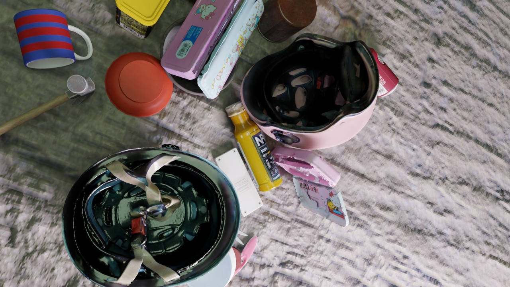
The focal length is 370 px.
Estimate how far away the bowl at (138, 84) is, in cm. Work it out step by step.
Opposite edges: (104, 84), (172, 84)
True span ≈ 12.4 cm
Span in pixels = 172 − 104 = 68 px
Distance from the camera = focal length × true span ÷ span in pixels = 370 × 12.4 ÷ 68 = 67.5 cm
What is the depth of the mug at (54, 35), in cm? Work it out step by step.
Opposite edges: (18, 40), (90, 40)
True span ≈ 12.0 cm
Span in pixels = 90 − 18 = 72 px
Distance from the camera = focal length × true span ÷ span in pixels = 370 × 12.0 ÷ 72 = 61.7 cm
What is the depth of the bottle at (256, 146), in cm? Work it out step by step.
Opposite edges: (233, 103), (272, 188)
True span ≈ 19.0 cm
Span in pixels = √((272 − 233)² + (188 − 103)²) = 94 px
Distance from the camera = focal length × true span ÷ span in pixels = 370 × 19.0 ÷ 94 = 74.8 cm
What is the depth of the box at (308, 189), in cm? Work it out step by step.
Opposite edges: (292, 147), (344, 226)
True span ≈ 18.1 cm
Span in pixels = √((344 − 292)² + (226 − 147)²) = 95 px
Distance from the camera = focal length × true span ÷ span in pixels = 370 × 18.1 ÷ 95 = 70.5 cm
